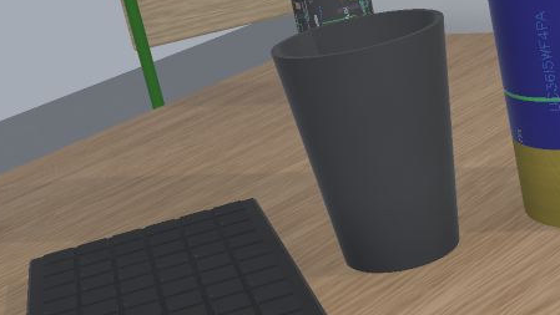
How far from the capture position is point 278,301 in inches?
19.58

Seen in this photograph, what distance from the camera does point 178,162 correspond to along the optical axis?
2.681 feet

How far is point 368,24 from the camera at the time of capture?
1.885 feet

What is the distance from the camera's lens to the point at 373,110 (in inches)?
20.09

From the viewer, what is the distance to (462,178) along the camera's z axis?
64.7cm

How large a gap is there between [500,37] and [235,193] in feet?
0.767

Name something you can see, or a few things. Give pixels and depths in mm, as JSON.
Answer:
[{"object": "cup", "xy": [378, 133], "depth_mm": 515}]

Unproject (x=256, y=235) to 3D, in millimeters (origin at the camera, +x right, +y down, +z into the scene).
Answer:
(-12, 40, 584)

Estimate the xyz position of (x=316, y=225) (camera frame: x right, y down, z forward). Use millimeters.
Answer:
(20, 37, 628)

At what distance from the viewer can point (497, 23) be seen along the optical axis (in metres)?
0.540

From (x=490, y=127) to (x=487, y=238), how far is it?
18.4cm

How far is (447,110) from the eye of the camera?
0.535 meters

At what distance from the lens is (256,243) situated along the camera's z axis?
1.891ft

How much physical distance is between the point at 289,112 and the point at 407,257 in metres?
0.356
